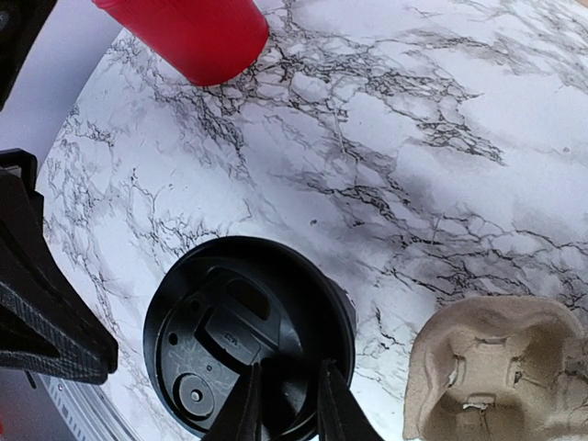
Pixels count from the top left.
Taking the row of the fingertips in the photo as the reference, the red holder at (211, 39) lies above it.
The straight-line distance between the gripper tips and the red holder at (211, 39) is 25.7 centimeters.
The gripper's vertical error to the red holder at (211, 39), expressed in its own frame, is 12.1 centimeters up.
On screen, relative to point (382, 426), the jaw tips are higher.
